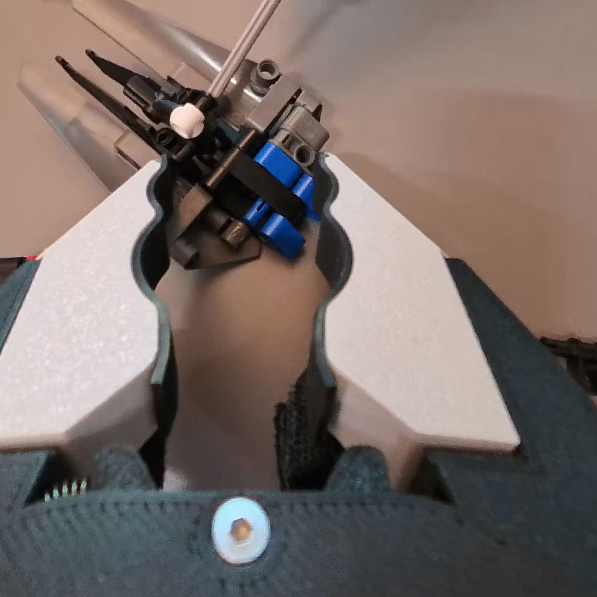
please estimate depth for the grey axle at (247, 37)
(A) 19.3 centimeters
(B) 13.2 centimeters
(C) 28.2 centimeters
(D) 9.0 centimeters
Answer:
B
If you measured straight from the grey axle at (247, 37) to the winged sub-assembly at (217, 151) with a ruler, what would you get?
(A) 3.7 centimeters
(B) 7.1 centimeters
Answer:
A
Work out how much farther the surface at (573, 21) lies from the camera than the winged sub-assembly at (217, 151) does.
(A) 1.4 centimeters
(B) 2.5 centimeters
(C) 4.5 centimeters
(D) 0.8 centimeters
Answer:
B
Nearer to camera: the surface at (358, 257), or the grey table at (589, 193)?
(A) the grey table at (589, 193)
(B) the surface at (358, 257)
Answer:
B
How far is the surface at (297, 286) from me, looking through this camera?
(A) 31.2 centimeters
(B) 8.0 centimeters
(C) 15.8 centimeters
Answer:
C
